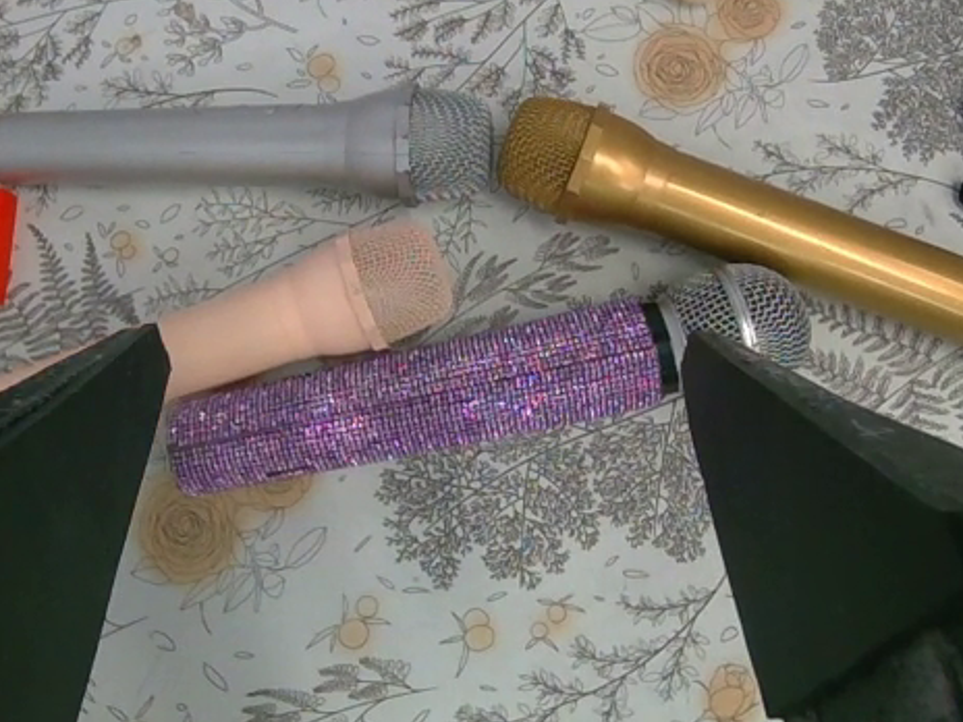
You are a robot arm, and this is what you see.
Operator: From the camera's view, is the gold microphone positioned to the right of the gripper? Write 1 for yes and 0 for no.
Robot: 1
Operator: Is advancing the gripper 0.08 m too little to take its fingertips up to the gold microphone? Write 1 for yes and 0 for no.
Robot: 1
